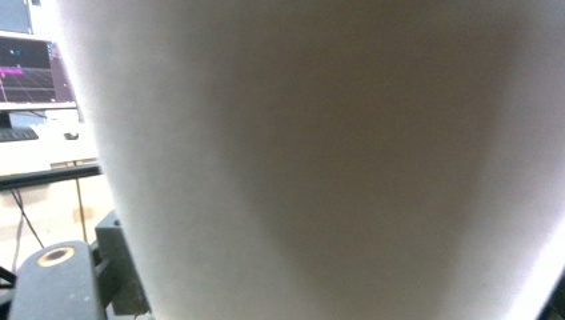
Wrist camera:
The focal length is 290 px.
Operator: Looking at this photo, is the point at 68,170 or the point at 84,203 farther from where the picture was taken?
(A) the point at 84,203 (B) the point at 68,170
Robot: (A) the point at 84,203
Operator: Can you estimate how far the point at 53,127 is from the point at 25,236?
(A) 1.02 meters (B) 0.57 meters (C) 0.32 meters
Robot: (B) 0.57 meters
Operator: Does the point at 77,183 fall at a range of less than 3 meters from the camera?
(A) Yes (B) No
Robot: (A) Yes
